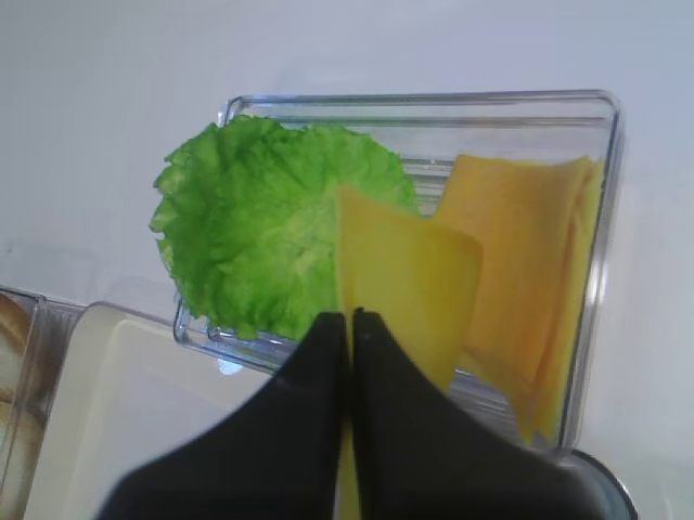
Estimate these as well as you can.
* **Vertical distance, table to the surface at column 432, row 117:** 0.04 m
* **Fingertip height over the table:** 0.16 m
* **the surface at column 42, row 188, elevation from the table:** 0.00 m
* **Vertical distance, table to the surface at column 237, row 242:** 0.06 m
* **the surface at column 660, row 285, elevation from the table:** 0.00 m
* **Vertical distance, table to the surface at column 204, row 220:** 0.08 m
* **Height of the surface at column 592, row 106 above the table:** 0.06 m
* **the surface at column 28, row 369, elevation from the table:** 0.04 m
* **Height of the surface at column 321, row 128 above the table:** 0.05 m
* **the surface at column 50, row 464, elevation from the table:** 0.02 m
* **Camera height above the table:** 0.27 m
